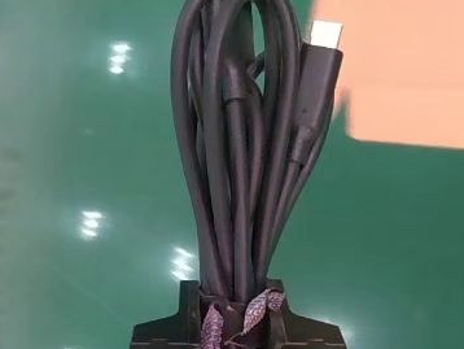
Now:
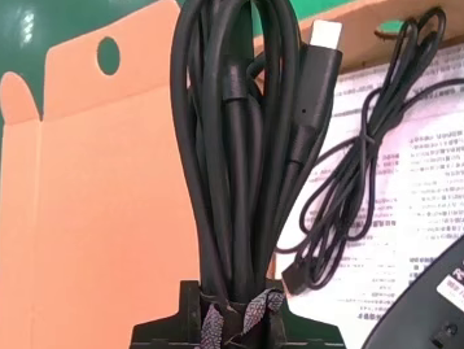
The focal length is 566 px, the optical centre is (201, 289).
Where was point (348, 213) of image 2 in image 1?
out of view
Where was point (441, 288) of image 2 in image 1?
out of view
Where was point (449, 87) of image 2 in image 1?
out of view
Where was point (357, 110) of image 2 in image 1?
out of view
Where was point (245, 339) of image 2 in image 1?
moved
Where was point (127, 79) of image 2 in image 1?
out of view
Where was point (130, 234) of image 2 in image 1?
out of view
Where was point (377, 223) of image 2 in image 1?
out of view
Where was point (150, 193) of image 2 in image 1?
out of view
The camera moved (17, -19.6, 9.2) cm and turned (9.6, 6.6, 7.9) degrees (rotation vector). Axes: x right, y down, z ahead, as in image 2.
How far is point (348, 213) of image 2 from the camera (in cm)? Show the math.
Match in image 1: out of view, so can't triangulate
Estimated depth ≈ 27.8 cm
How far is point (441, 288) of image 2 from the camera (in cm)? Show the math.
Match in image 1: out of view, so can't triangulate
Estimated depth ≈ 24.0 cm
